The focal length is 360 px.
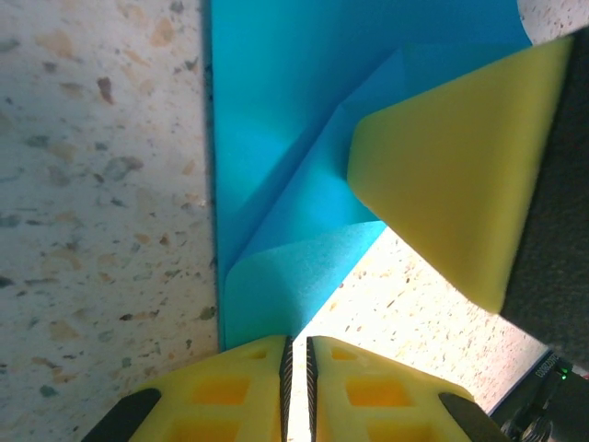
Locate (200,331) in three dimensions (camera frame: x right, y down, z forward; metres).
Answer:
(-0.021, 0.025, 0.079)

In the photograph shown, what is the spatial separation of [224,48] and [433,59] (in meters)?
0.050

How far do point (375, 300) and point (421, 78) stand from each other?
0.070 meters

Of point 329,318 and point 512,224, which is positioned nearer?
point 512,224

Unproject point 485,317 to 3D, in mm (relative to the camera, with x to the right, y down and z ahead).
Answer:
(104, 53, 193)

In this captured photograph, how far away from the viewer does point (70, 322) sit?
6.1cm

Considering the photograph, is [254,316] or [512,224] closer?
[512,224]

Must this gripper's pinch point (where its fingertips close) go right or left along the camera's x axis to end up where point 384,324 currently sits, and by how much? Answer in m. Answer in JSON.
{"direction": "right", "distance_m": 0.031}

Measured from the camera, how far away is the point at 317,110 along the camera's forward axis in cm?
7.8

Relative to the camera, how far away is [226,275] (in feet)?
0.253

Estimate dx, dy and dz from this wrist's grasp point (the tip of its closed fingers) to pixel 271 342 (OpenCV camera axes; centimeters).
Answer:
(-0.7, -0.6, -1.0)

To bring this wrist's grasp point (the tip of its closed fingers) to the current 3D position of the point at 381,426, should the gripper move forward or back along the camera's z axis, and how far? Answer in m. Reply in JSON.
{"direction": "back", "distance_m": 0.037}

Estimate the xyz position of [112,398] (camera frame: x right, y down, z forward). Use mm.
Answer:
(-37, 36, 71)

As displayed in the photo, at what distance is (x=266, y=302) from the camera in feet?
0.282

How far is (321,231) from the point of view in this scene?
0.287 feet

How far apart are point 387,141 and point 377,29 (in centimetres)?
3.3

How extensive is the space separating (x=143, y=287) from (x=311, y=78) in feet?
0.175

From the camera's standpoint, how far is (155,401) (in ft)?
0.196

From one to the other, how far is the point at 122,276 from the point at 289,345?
4.1 cm

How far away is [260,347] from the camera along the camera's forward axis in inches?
3.18

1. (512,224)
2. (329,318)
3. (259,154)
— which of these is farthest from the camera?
(329,318)

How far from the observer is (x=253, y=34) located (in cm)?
6.4

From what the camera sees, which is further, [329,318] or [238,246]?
[329,318]

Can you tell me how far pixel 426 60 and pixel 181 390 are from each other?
87mm

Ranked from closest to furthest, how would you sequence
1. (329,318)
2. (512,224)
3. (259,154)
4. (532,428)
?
(512,224), (259,154), (329,318), (532,428)

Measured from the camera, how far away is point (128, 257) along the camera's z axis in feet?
0.209

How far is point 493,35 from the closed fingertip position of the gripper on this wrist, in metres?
0.104
